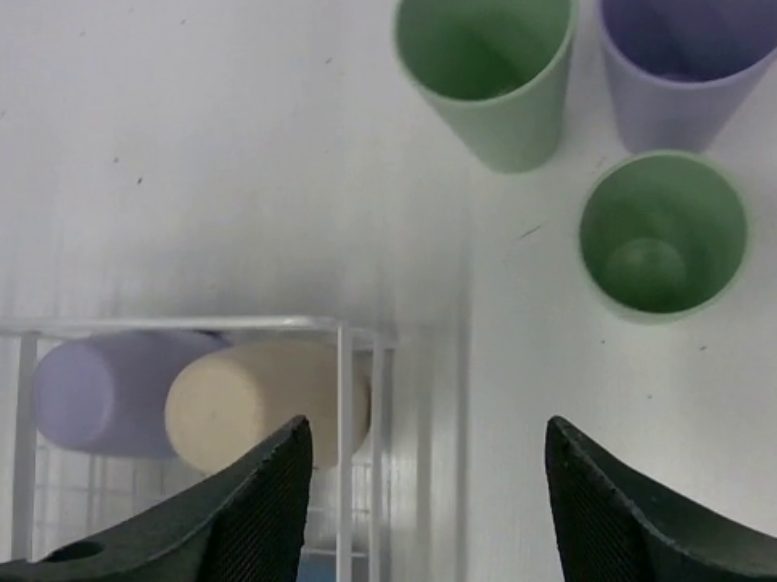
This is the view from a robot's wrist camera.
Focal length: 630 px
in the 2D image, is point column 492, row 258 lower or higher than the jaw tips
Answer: In the 2D image, point column 492, row 258 appears higher than the jaw tips.
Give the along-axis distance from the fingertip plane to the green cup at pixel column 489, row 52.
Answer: 11.6 in more.
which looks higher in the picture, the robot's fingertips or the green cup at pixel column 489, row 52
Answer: In the picture, the green cup at pixel column 489, row 52 appears higher than the robot's fingertips.
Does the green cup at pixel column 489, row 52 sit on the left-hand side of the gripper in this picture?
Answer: Nope
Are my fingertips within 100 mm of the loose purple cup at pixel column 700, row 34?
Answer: Nope
